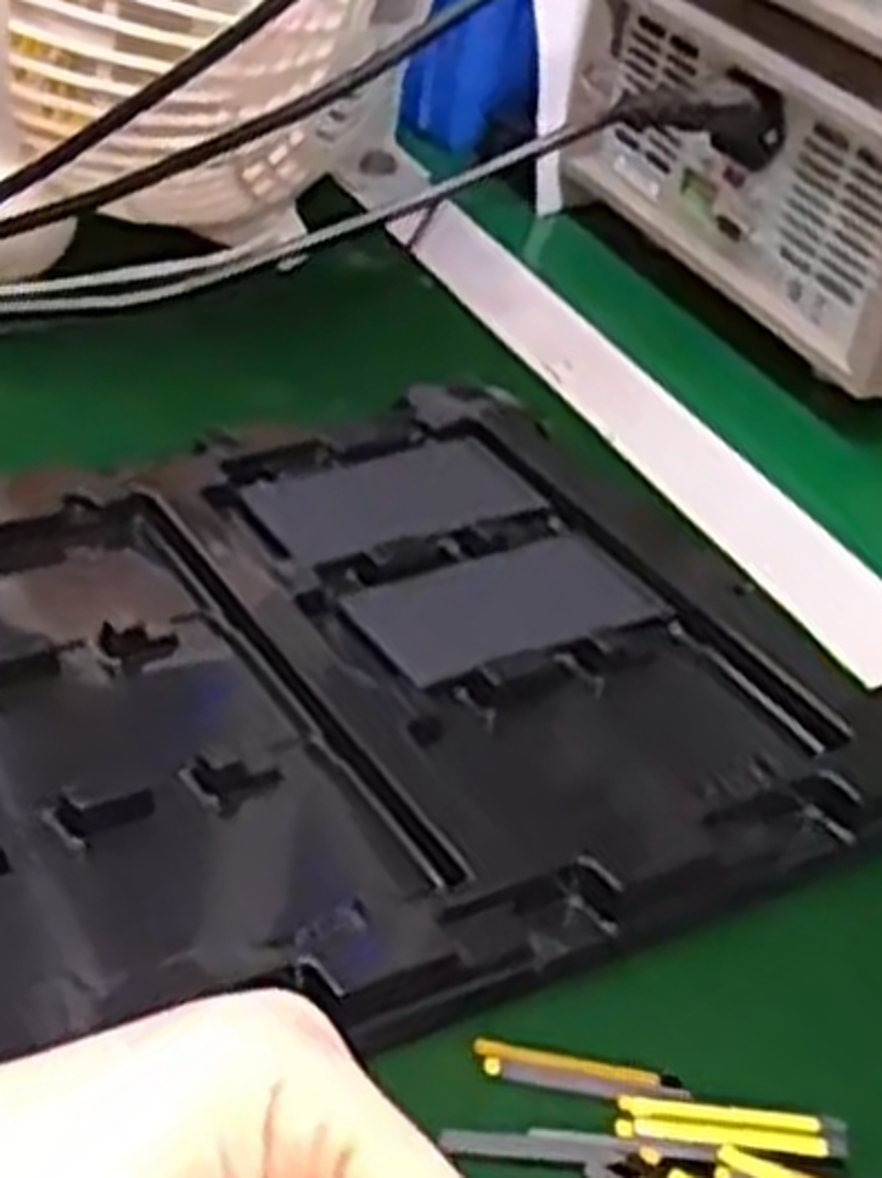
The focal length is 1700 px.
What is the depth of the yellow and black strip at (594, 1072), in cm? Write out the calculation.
Edges: (475, 1056), (691, 1098)
Actual span: about 4.8 cm
Span in the image = sqrt((691 - 475)^2 + (1098 - 1056)^2) = 220 px
Depth = focal length * actual span / span in the image = 1700 * 4.8 / 220 = 37.1 cm
